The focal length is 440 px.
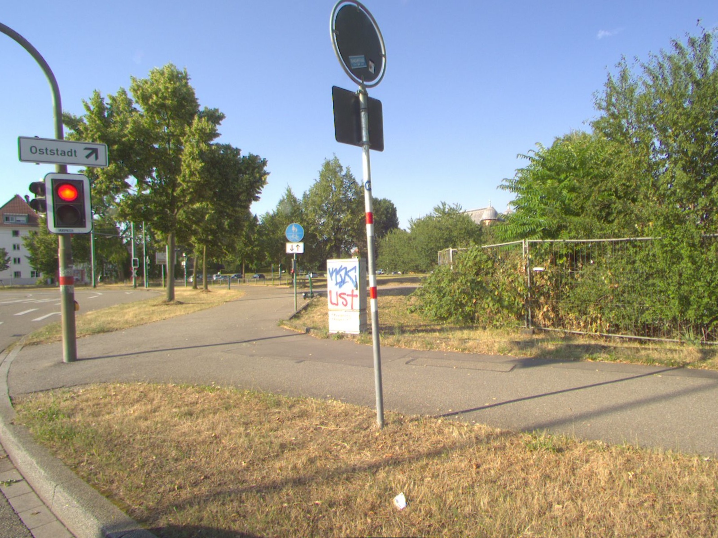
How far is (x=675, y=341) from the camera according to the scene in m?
8.29

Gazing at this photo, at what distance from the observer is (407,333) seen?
9.26 metres

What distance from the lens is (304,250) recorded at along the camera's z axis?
46.7 ft

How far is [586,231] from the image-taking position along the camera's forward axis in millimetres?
8400

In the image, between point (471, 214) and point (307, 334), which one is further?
point (471, 214)

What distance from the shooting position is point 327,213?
32169 millimetres

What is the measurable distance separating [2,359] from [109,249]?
59160mm

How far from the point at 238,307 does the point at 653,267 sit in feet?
45.7

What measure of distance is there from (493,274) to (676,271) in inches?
158

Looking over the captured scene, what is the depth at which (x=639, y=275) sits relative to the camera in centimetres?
813

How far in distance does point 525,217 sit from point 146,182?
14.9m

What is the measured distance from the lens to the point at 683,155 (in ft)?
23.1

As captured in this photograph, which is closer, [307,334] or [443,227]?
[307,334]

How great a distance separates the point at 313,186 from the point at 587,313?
25.5 metres

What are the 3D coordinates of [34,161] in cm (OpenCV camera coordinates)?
(-544, -174, 778)

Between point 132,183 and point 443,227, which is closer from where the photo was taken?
point 132,183

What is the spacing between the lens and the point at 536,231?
10741 millimetres

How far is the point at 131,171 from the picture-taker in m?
17.6

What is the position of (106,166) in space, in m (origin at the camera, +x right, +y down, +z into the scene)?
(-4.49, -1.76, 8.18)

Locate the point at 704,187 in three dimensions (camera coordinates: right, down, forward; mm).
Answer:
(5596, -1269, 6850)

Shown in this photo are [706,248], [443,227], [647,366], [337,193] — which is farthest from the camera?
[443,227]

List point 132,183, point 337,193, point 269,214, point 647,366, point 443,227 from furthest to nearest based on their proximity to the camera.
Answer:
point 443,227
point 269,214
point 337,193
point 132,183
point 647,366

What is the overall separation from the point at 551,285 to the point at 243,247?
159ft
